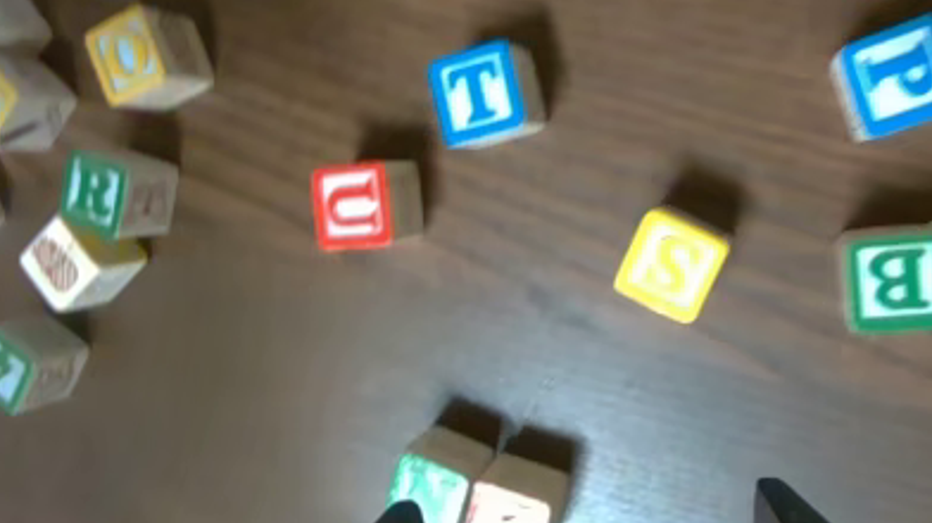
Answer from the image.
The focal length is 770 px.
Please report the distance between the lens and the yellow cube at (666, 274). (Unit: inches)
~10.2 in.
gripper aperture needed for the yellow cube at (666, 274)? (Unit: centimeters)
~3.0 cm.
